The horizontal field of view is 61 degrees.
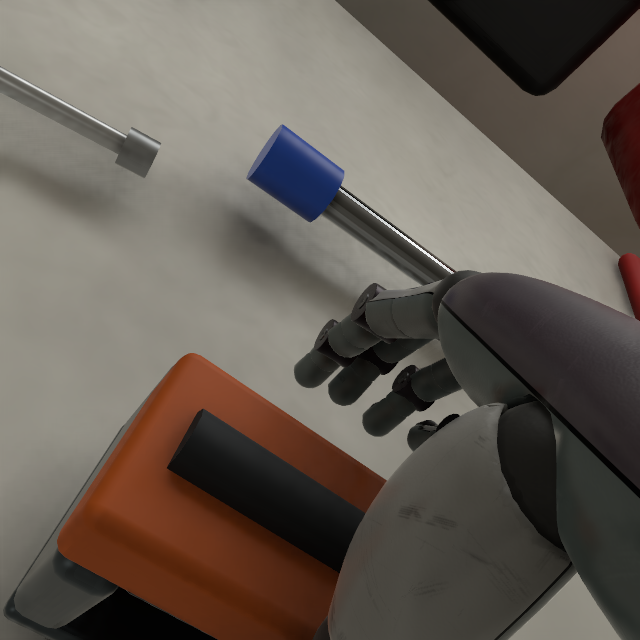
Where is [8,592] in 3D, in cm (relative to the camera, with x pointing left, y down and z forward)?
(10.5, 9.1, 18.1)

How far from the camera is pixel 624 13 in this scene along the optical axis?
1.030 meters

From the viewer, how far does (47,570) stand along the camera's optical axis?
0.123 meters

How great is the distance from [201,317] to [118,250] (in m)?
0.056

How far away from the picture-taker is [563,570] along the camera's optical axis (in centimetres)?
7.8

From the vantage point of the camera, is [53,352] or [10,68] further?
[10,68]

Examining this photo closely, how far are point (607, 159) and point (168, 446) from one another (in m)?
2.600

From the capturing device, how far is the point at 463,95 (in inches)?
88.98

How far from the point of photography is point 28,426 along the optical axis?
0.214m

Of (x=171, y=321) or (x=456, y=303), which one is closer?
(x=456, y=303)

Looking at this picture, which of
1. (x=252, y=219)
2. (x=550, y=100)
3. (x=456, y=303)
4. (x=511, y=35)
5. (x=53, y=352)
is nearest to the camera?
(x=456, y=303)

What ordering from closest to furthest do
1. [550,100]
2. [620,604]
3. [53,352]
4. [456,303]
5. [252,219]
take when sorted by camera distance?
[620,604], [456,303], [53,352], [252,219], [550,100]

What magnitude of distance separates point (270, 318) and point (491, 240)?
1.197ft

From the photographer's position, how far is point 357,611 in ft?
0.295

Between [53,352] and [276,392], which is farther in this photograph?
[276,392]

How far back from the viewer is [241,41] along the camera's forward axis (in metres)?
0.513

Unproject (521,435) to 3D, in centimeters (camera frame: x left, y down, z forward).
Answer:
(-3.0, 1.7, 8.0)

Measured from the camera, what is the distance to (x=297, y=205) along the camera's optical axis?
13.78 inches

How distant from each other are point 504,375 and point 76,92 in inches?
13.49

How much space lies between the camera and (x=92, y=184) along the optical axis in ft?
0.995

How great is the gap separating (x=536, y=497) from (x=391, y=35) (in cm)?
242.5

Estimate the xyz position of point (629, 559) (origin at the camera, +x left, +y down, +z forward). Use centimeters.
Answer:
(-3.4, 2.7, 6.0)

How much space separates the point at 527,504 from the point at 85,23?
434 mm
